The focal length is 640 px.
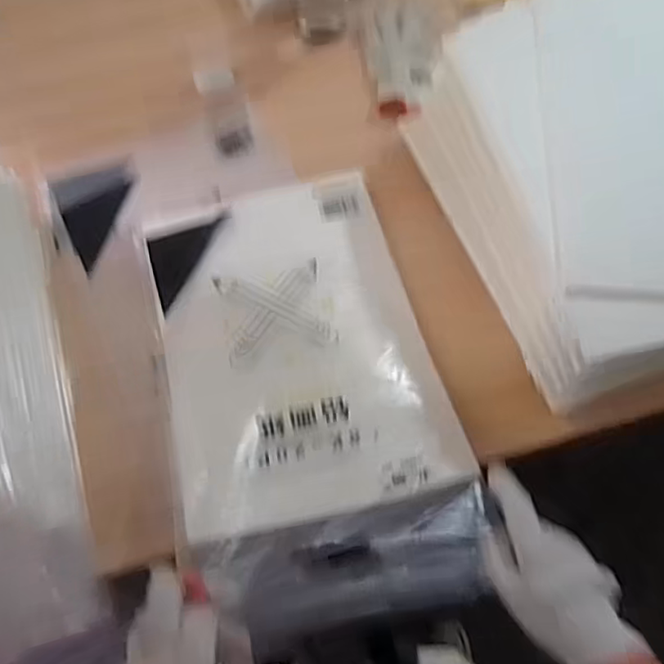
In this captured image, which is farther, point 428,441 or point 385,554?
point 428,441

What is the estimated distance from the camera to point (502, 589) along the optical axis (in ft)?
1.680

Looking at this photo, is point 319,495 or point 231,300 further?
point 231,300

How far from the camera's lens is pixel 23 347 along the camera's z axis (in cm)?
56.1

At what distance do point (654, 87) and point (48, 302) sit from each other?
0.635 metres

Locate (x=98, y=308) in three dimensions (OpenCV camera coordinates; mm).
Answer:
(-256, -27, 676)

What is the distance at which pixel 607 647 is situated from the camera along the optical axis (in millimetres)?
481

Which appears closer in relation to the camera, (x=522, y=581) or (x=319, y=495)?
(x=522, y=581)

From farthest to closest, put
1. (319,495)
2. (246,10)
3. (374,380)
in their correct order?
(246,10) > (374,380) > (319,495)

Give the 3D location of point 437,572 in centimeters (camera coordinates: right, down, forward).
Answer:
(8.3, 19.3, 53.1)

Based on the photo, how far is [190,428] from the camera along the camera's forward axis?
59.2cm

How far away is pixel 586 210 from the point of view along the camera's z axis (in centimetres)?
63.0

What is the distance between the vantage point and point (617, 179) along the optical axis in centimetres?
61.0

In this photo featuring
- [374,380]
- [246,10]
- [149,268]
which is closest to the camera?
[374,380]

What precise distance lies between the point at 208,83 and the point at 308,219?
9.40 inches

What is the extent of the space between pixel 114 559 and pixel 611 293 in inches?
20.96

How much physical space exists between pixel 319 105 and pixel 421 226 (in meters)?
0.208

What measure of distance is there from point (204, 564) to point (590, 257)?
455mm

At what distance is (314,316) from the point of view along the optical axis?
650 millimetres

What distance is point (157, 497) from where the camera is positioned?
615mm

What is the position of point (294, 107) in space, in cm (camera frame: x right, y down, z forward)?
(-5.0, -28.4, 78.3)

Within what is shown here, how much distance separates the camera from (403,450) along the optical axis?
0.584m

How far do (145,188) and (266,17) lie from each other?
29.4 cm
